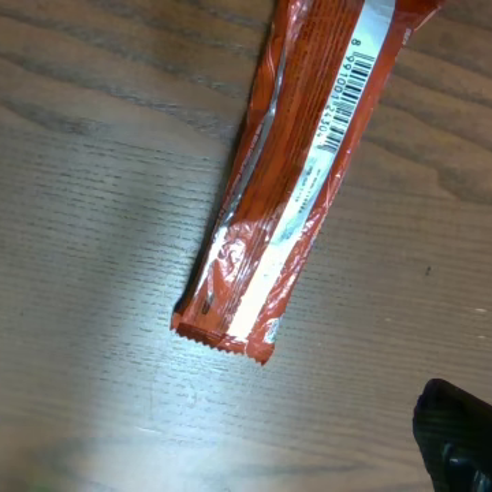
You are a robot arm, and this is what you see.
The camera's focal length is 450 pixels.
**which way to nudge the arm for the orange packet, left or right
Format: JSON**
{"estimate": "right"}

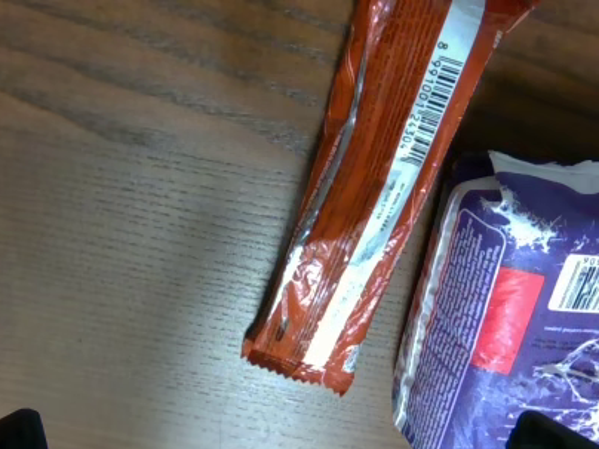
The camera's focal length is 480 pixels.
**which way to nudge the arm for the purple packet at pixel x=576, y=325, left or right
Format: JSON**
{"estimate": "right"}

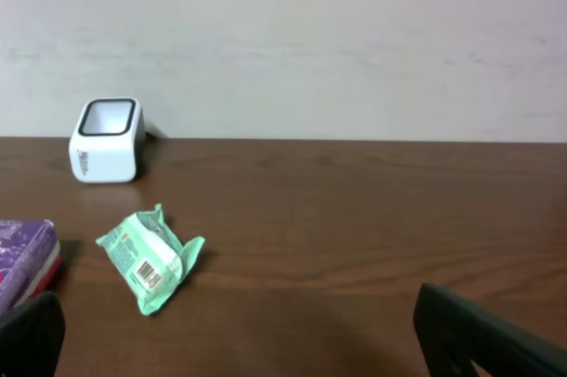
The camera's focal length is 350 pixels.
**which way to nudge the arm for the pale green packet, left or right
Format: JSON**
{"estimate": "left"}

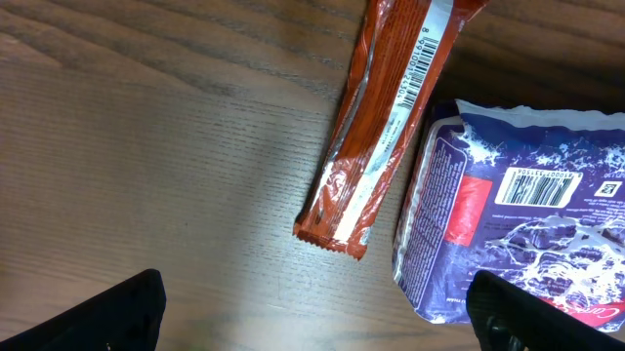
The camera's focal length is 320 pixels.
**which way to nudge the arm for the orange-red snack packet, left or right
Format: JSON**
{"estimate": "right"}

